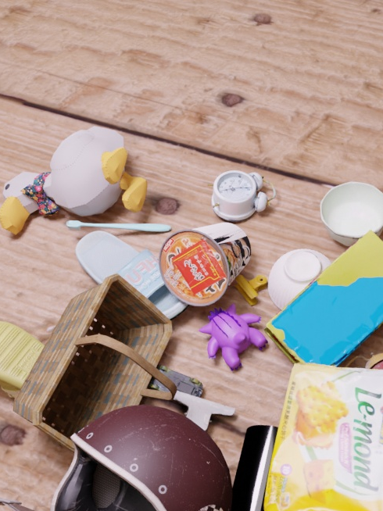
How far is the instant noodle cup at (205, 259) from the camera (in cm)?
114.9
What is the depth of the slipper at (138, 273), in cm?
118.8
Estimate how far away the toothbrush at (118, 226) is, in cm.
125.7
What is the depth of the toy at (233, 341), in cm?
112.1
